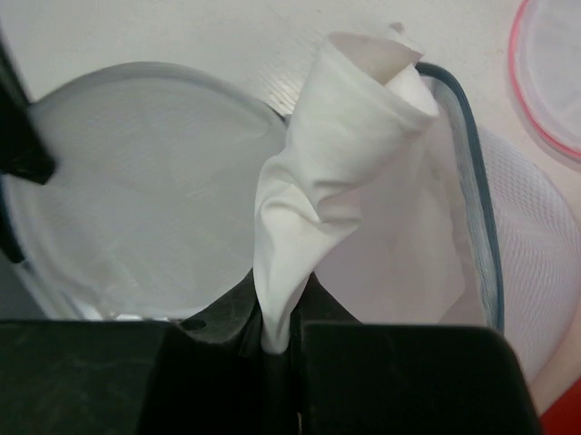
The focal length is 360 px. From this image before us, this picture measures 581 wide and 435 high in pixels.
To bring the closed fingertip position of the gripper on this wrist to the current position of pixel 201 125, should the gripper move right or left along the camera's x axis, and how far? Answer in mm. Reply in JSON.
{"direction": "left", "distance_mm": 43}

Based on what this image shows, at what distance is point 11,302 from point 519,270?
1.460 ft

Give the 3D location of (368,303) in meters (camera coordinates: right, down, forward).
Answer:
(0.050, 0.063, 0.256)

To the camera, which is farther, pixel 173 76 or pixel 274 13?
pixel 274 13

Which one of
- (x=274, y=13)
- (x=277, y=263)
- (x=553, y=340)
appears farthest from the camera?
(x=274, y=13)

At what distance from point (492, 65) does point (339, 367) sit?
30.0cm

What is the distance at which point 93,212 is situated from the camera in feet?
0.64

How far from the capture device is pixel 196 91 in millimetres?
169

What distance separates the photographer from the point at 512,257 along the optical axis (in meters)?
0.25

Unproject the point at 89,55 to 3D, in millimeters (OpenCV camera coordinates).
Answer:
(-208, -160, 351)

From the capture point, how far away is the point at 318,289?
100 mm

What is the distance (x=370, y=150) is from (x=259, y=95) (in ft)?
0.81

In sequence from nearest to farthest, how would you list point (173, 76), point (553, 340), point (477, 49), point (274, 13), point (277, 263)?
point (277, 263) < point (173, 76) < point (553, 340) < point (477, 49) < point (274, 13)

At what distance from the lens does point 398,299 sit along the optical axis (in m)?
0.26

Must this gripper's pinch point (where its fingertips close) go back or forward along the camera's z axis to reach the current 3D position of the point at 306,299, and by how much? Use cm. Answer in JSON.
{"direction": "back", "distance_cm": 5.6}

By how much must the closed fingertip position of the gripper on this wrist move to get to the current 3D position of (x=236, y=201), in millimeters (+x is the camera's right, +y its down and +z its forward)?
(-29, -26, 49)

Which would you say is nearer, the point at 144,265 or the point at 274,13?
the point at 144,265

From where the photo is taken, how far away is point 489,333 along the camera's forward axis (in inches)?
1.32

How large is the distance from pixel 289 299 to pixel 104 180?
14.5 cm

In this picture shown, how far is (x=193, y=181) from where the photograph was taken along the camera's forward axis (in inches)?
7.64

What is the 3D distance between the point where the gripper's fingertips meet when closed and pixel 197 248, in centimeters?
7.6

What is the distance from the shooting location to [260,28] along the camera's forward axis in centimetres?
31.1

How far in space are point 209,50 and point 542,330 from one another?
1.132 ft

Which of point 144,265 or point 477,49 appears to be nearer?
point 144,265

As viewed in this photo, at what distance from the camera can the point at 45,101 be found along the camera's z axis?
0.16m

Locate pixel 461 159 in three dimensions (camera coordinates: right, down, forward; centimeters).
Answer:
(11.9, -4.2, 25.9)

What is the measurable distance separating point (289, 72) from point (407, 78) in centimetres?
23.6
